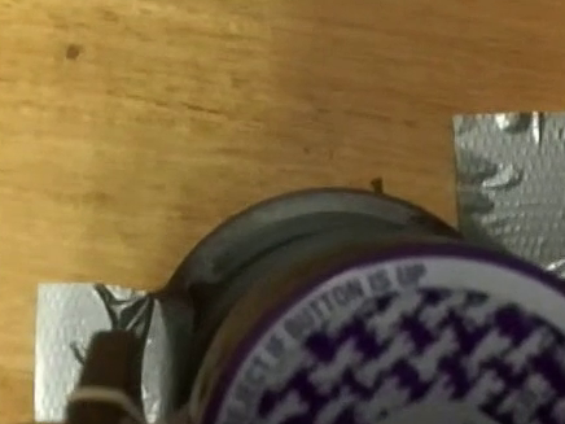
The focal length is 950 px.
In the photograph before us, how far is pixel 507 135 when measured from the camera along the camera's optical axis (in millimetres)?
269

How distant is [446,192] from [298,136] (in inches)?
1.73

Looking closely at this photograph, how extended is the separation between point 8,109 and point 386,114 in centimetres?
10.6

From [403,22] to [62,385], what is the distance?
0.140 meters

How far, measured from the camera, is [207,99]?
10.47 inches

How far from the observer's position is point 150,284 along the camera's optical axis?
26.5cm

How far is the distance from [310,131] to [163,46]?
0.047 meters

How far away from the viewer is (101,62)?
265mm

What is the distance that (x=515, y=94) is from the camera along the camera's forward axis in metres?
0.269

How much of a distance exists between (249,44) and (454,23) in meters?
0.057

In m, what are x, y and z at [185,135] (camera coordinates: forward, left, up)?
(0.266, 0.027, 0.021)

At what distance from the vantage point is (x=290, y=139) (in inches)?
10.50

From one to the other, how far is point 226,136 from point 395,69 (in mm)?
51

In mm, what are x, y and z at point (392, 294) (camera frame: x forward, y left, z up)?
(139, -16, -12)

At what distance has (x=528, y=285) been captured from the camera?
140mm

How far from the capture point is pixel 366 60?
268 mm

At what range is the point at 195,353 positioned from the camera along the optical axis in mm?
255

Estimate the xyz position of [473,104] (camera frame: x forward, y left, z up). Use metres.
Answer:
(0.269, -0.053, 0.030)
